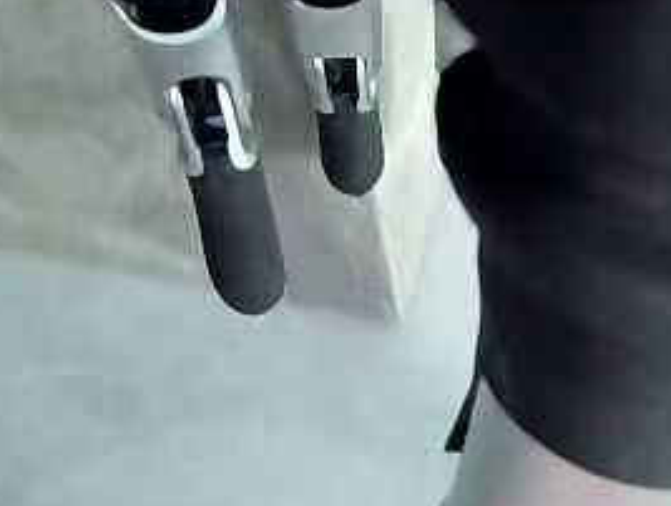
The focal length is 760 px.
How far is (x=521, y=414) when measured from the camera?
7.1 cm

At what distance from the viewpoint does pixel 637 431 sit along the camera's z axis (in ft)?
0.217

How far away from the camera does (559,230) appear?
2.44 inches

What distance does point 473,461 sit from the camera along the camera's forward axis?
8.2 centimetres

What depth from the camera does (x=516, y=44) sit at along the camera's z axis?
0.061 meters

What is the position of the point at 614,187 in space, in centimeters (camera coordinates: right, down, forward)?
(2.3, -0.5, 5.9)

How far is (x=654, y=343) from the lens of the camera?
0.062 metres

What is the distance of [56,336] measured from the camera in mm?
179

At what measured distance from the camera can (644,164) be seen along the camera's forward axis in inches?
2.28

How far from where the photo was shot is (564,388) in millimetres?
67

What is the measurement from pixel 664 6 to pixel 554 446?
0.135 ft

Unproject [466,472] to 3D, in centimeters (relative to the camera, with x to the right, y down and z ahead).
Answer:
(1.5, 2.5, 8.5)

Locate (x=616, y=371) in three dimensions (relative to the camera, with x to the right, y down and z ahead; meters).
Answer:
(0.025, 0.011, 0.064)
